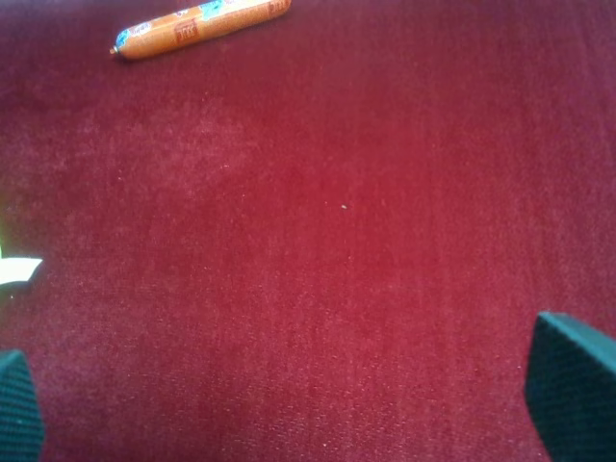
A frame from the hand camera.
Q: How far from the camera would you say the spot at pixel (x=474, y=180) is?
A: 443 mm
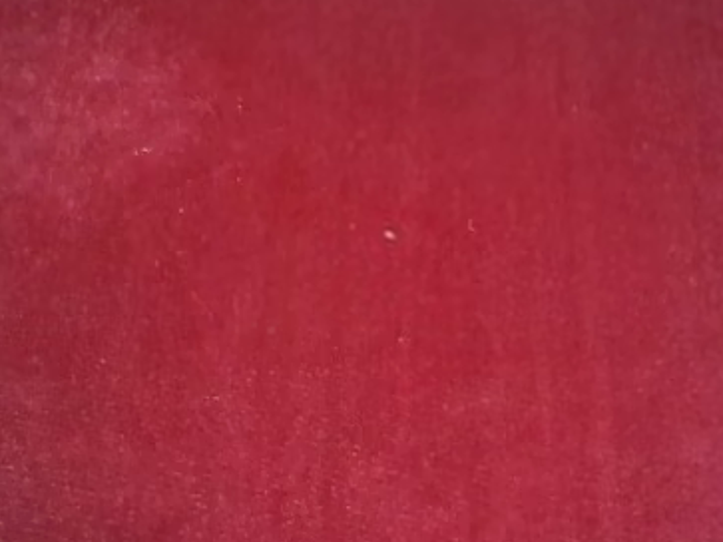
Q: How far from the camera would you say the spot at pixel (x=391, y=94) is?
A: 481 mm
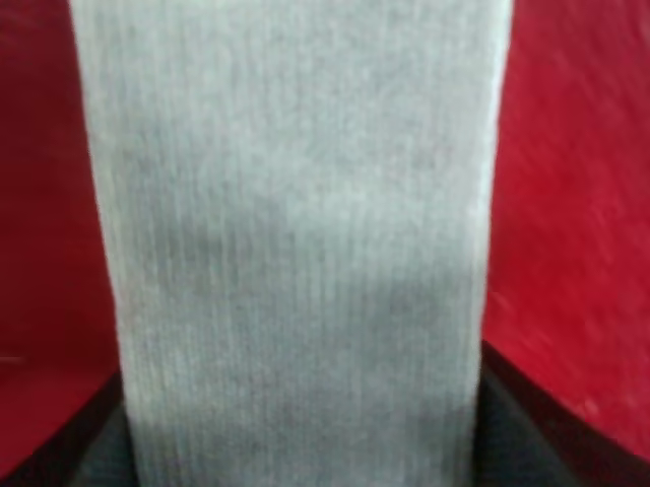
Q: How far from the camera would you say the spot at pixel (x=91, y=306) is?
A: 126 mm
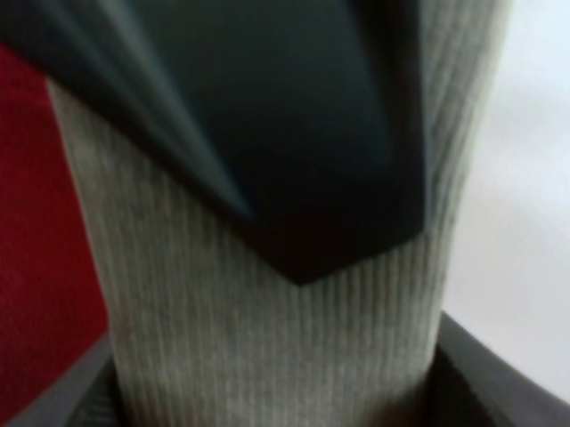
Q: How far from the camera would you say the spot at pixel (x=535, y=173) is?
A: 374 mm
